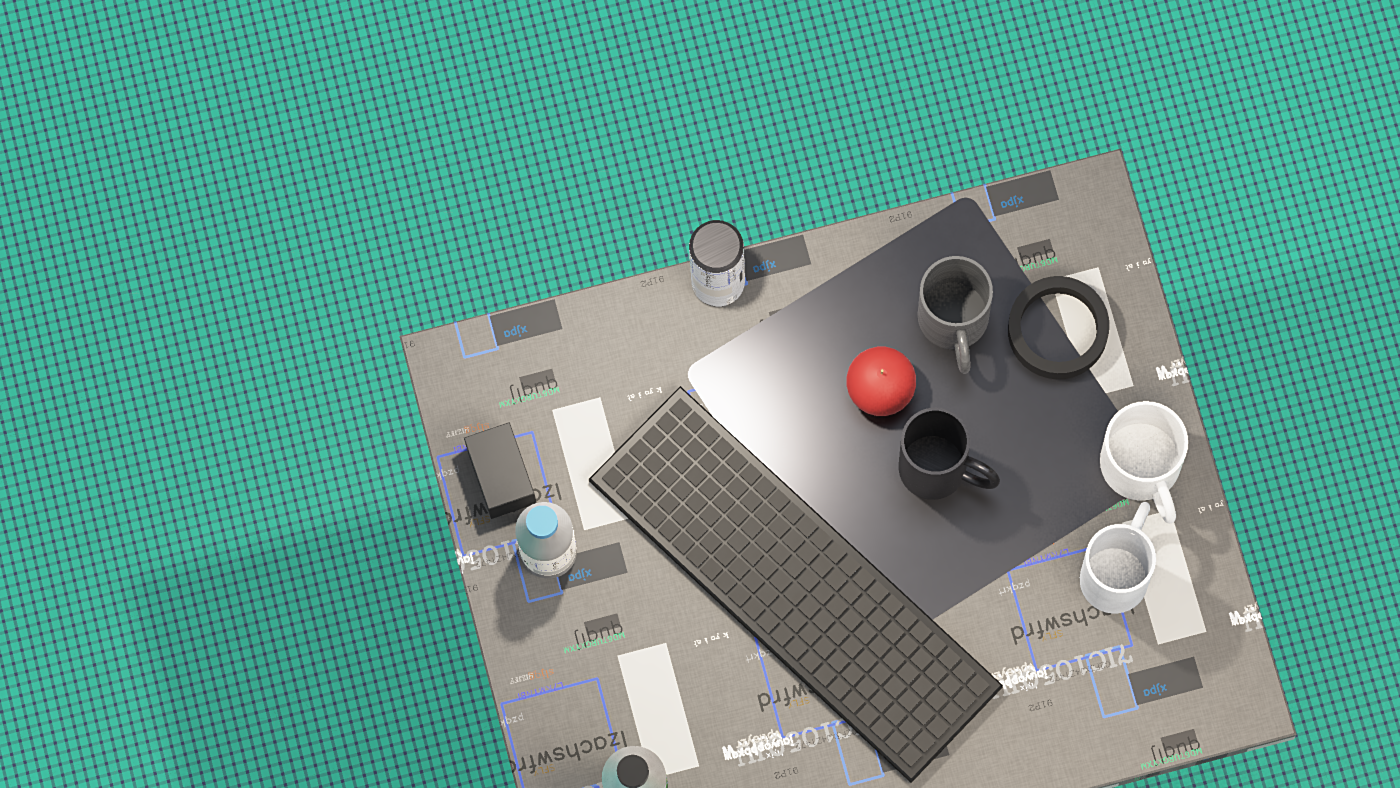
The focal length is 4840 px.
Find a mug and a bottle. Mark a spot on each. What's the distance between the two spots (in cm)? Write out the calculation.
Mug: at (1145, 454), depth ≈ 474.9 cm
Bottle: at (546, 540), depth ≈ 462.3 cm
Gap in the image plane ≈ 58.9 cm
Depth gap = 474.9 − 462.3 = 12.6 cm
Distance = √(gap in the image plane² + depth gap²) = √(58.9² + 12.6²) = 60.2 cm
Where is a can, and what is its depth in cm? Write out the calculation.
Position in the image: (717, 263)
Opposite edges: (690, 264), (743, 262)
Apparent size = √((743 − 690)² + (264 − 262)²) = 53 px
Physical size ≈ 5.1 cm
Distance = focal length × physical size / apparent size = 4840 × 5.1 / 53 = 465.7 cm
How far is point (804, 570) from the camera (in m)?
4.717
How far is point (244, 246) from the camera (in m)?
5.781
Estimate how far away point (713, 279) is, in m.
4.696
